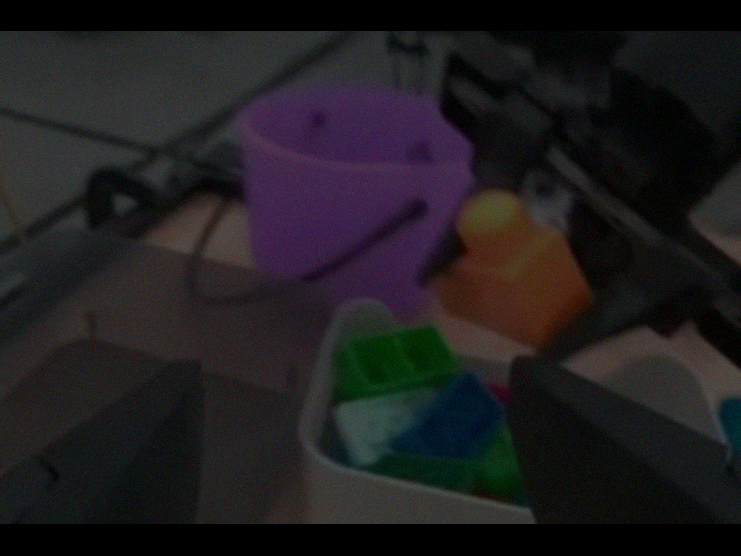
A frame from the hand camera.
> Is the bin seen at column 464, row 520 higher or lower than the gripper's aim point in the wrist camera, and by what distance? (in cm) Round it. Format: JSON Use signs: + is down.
{"down_cm": 16}
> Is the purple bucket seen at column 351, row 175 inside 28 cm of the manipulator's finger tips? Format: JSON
{"answer": false}
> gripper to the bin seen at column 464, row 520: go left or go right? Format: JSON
{"answer": "right"}
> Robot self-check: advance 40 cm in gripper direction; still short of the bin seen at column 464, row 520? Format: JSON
{"answer": false}
